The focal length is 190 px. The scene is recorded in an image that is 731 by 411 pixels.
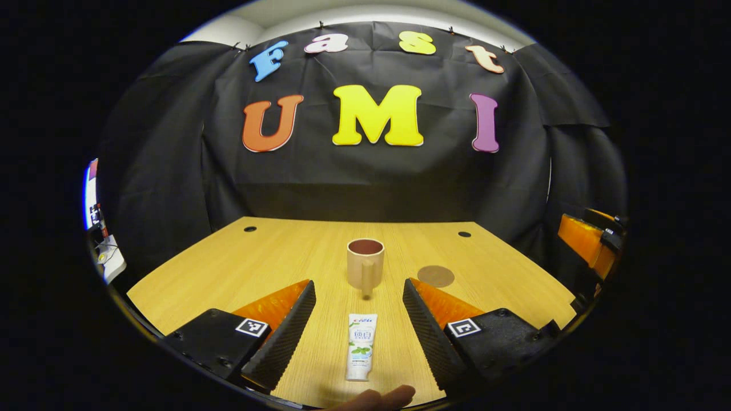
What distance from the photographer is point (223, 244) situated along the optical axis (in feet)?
1.544

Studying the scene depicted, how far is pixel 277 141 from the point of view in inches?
24.99

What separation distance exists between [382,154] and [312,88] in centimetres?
45.6

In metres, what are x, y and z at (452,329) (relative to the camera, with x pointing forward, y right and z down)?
(0.059, 0.041, 0.062)

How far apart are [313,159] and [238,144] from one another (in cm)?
38.4

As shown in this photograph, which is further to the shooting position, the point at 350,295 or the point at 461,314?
the point at 350,295

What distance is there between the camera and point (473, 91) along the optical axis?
52.8cm

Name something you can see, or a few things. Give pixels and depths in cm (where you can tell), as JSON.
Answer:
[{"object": "wooden desk", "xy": [240, 268], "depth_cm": 37.1}, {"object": "white toothpaste tube", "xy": [360, 345]}, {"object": "beige cup", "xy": [365, 262], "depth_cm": 31.1}, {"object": "round brown coaster", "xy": [436, 275], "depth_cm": 38.4}]

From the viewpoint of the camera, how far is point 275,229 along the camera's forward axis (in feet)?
2.088

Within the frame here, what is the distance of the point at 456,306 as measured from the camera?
0.086m

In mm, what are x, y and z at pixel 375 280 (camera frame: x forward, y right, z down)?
(343, 24, 160)

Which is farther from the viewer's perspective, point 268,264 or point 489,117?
point 489,117

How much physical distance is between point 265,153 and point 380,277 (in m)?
0.675

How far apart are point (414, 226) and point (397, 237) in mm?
136

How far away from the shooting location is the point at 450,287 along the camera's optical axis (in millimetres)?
337

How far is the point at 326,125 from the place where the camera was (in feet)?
2.043

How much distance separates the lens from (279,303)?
92 millimetres

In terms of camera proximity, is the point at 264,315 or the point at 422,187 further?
the point at 422,187
